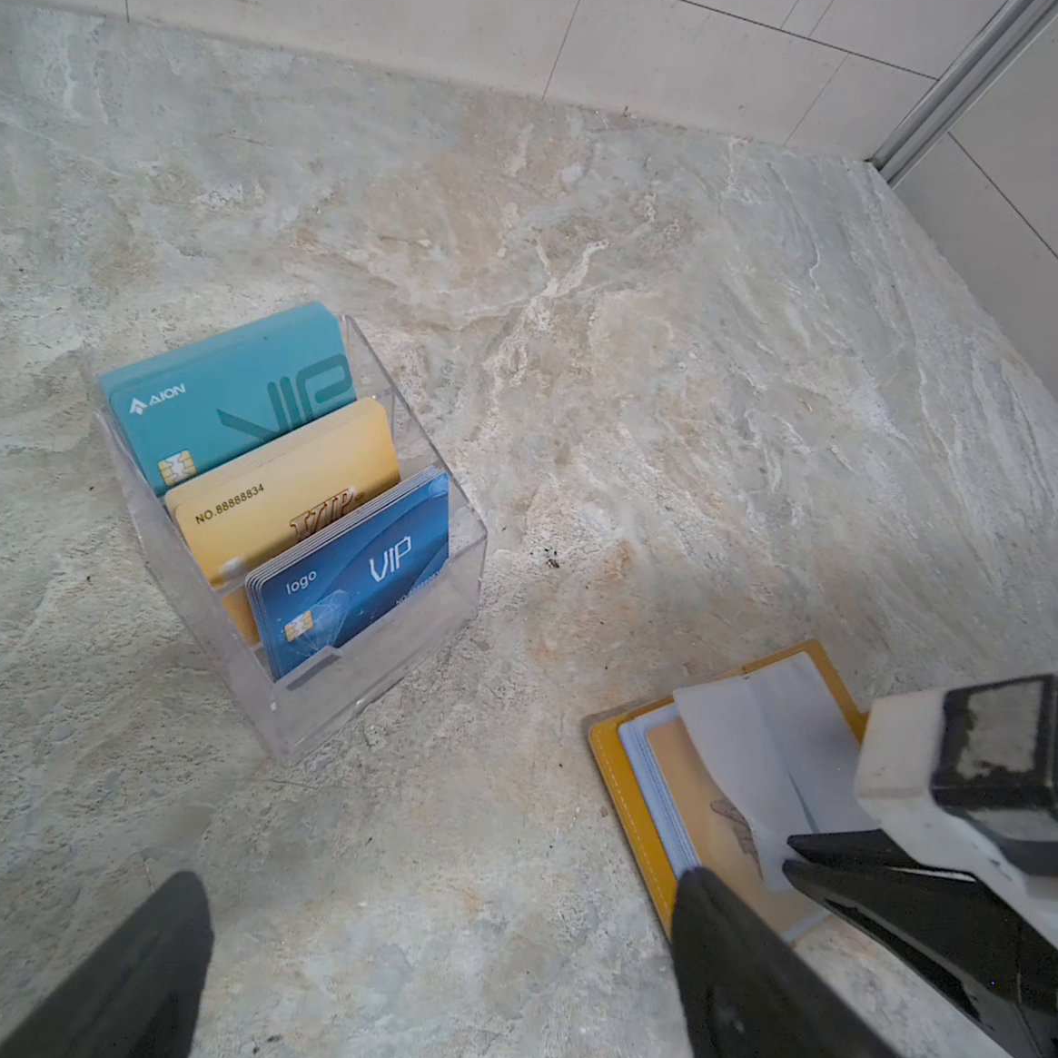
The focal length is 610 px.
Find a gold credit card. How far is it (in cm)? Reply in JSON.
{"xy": [272, 496], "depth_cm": 21.1}
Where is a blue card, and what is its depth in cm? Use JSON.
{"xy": [339, 578], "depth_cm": 22.1}
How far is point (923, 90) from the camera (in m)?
0.650
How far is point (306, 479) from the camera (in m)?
0.219
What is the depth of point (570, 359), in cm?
38.0
